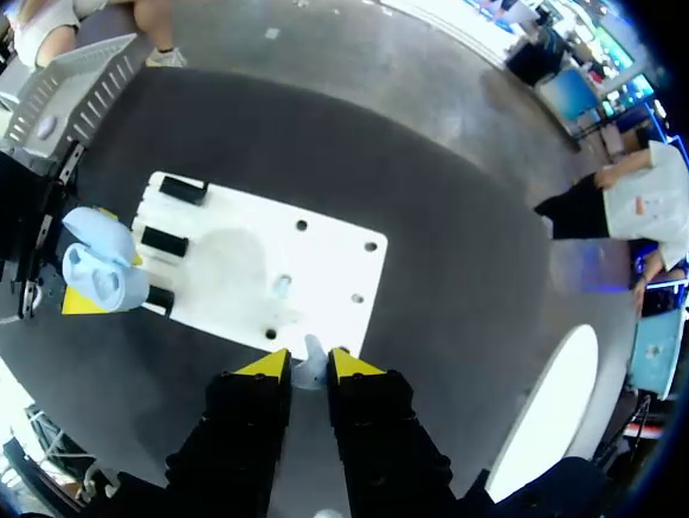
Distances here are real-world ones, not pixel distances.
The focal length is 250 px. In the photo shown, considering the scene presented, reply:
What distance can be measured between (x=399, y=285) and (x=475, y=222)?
156 mm

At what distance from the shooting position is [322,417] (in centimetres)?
25.1

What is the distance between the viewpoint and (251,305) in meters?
0.242

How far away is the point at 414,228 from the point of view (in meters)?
0.302

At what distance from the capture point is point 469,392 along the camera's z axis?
0.299m

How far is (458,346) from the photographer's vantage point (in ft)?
0.987

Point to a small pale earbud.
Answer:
(313, 357)

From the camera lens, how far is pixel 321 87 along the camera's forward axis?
1.071m

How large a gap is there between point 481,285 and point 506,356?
0.135 m

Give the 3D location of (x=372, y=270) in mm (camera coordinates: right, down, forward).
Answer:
(31, 13, 276)

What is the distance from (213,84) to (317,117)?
0.166m

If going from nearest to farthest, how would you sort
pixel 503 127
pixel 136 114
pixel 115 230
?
pixel 115 230, pixel 136 114, pixel 503 127

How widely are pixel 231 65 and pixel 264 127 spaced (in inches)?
49.15

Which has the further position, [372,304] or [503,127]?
[503,127]

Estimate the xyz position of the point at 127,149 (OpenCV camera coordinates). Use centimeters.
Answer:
(-28.8, -15.2, 21.9)

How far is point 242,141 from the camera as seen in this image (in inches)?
10.27

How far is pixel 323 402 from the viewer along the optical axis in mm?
253

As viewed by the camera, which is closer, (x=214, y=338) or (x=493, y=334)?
(x=214, y=338)
